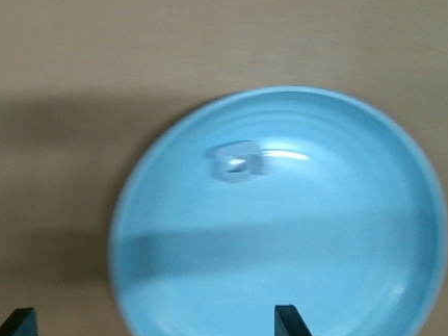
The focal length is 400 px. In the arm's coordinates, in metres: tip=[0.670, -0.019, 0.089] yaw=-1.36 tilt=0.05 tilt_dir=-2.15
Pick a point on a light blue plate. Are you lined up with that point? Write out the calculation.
Light blue plate: pixel (346, 257)
Where the gripper would land: (159, 242)
Offset right in the picture ≈ 0.120 m
Offset up in the picture ≈ -0.014 m
Picture right, in the arm's axes = (cos(yaw), sin(yaw)) = (cos(-1.36), sin(-1.36)) = (0.209, -0.978)
Picture up, in the arm's axes = (-sin(yaw), cos(yaw)) = (0.978, 0.209)
Move = offset right · picture right + offset up · picture up = 0.120 · (0.209, -0.978) + (-0.014) · (0.978, 0.209) = (0.011, -0.120) m
Target = tip + move = (0.670, -0.019) + (0.011, -0.120) = (0.681, -0.139) m
Distance to move = √(0.011² + (-0.120)²) = 0.121 m
Lined up (within 0.02 m)? 0.121 ≥ 0.02, so no
